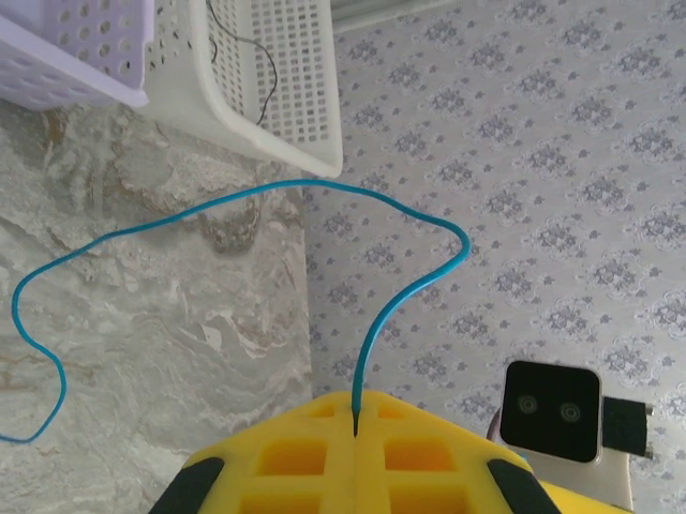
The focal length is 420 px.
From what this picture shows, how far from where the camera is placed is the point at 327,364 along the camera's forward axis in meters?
0.681

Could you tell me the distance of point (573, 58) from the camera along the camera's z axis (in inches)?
23.67

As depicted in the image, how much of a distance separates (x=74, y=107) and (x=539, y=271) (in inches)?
22.32

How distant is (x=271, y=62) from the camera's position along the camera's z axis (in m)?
0.458

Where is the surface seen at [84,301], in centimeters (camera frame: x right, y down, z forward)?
(-17.6, 2.9, 27.7)

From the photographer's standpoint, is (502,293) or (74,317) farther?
(502,293)

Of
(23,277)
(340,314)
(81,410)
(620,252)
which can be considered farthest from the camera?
(340,314)

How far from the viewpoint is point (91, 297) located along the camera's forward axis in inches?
11.17

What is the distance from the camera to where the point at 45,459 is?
0.244 meters

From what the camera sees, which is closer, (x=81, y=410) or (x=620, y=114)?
(x=81, y=410)

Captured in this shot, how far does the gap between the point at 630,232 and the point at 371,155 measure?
0.389m

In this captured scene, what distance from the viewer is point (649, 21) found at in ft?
1.885

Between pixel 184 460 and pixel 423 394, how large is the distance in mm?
377

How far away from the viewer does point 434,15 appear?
0.671 m

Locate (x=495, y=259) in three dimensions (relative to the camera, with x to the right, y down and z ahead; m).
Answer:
(0.216, 0.003, 0.614)

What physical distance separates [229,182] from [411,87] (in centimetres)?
37.1

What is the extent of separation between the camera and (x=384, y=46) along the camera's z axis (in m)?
0.695

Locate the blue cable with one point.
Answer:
[267,187]
